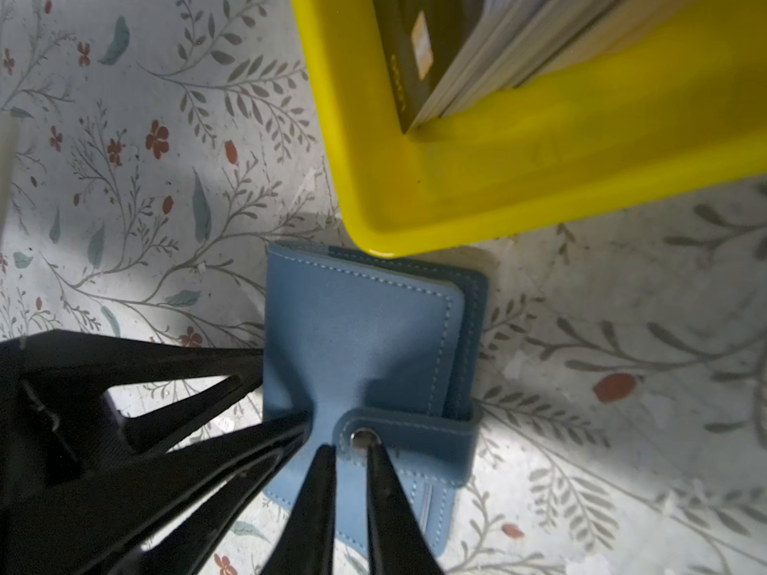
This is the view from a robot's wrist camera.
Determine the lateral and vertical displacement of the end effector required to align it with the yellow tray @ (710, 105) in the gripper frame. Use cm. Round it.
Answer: Right 8 centimetres / up 9 centimetres
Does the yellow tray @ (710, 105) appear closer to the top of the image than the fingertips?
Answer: Yes
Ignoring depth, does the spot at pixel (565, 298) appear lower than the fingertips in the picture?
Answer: No
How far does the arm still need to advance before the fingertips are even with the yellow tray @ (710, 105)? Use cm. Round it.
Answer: 2 centimetres
